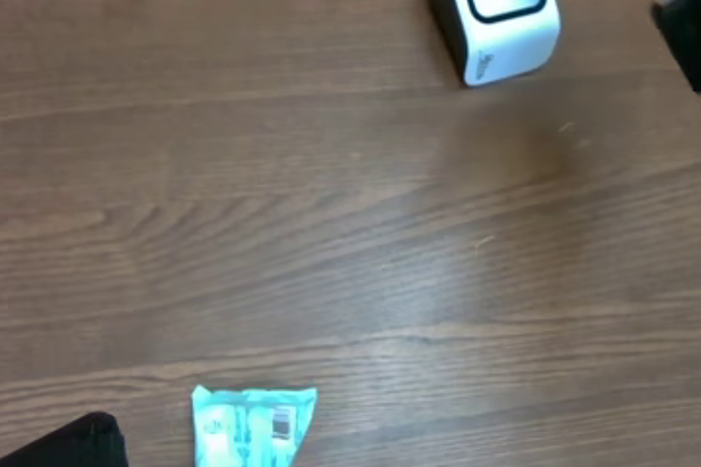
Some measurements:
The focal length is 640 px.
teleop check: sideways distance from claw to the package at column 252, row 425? Left by 5.3 inches
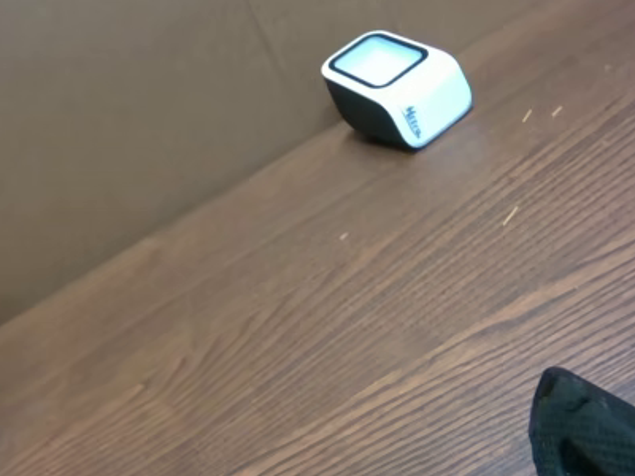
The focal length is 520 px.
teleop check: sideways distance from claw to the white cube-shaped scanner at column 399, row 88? Right by 5.3 inches
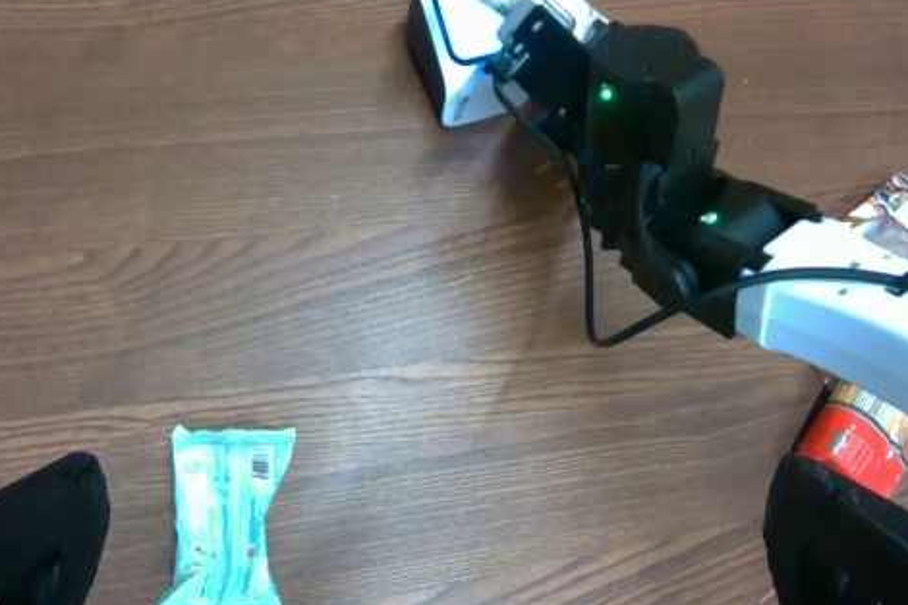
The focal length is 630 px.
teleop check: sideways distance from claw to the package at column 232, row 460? Left by 5.3 inches
